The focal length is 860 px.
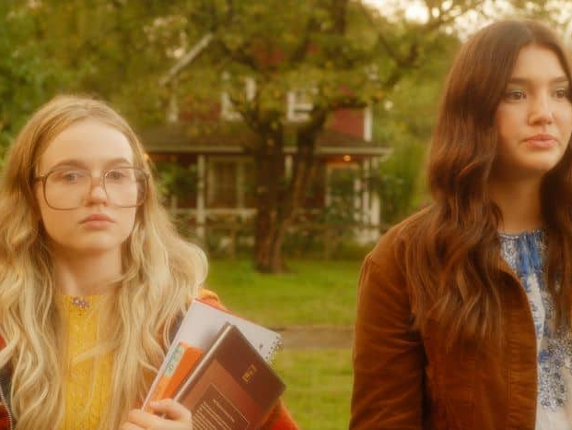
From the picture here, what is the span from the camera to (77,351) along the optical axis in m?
2.35

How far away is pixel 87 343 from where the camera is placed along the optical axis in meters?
2.37

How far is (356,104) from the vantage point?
18.4 m

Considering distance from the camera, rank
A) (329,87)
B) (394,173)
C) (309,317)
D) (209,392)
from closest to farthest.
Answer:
1. (209,392)
2. (309,317)
3. (329,87)
4. (394,173)

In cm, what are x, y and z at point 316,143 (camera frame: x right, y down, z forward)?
(71, -166, 2004)

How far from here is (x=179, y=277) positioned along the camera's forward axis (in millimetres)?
2521

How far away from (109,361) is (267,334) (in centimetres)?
45

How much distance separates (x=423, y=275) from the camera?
239cm

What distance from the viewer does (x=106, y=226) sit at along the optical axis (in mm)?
2321

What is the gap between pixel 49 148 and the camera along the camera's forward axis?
7.76 feet

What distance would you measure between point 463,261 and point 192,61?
692 inches

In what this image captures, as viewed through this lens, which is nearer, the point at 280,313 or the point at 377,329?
the point at 377,329

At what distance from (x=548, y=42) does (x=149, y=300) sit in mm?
1326

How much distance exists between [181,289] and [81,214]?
0.36 metres

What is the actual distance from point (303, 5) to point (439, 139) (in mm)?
15066

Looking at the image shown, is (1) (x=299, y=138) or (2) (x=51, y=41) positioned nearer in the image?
(2) (x=51, y=41)

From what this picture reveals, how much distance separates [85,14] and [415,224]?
60.3 feet

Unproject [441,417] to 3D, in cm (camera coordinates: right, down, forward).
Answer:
(43, 56, 239)

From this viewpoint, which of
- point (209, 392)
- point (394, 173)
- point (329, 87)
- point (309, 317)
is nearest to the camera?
point (209, 392)

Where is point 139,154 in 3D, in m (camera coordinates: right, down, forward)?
(-0.42, -0.17, 2.47)

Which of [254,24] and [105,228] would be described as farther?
[254,24]

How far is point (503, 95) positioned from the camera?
2.37 metres

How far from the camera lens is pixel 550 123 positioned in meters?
2.35
